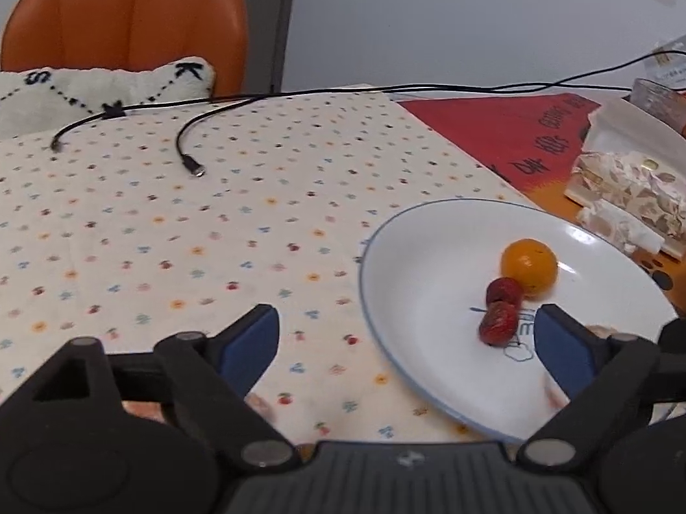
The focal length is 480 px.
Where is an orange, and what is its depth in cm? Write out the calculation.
Position in the image: (527, 260)
Opposite edges: (506, 247), (553, 283)
Size in the image = √((553 − 506)² + (283 − 247)²) = 59 px
Physical size ≈ 4.0 cm
Distance = focal length × physical size ÷ size in the image = 480 × 4.0 ÷ 59 = 32.5 cm
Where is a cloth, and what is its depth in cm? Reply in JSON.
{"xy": [4, 105], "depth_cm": 55.1}
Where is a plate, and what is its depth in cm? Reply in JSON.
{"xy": [429, 263], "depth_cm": 31.3}
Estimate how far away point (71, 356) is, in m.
0.08
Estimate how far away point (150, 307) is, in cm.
24.6
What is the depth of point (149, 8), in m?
0.73
